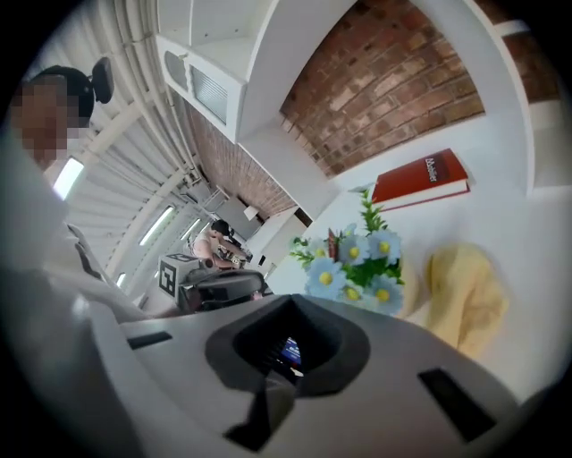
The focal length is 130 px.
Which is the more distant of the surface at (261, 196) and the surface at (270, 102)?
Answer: the surface at (261, 196)
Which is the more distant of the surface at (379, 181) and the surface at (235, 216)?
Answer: the surface at (235, 216)
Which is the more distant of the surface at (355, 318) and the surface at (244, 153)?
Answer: the surface at (244, 153)
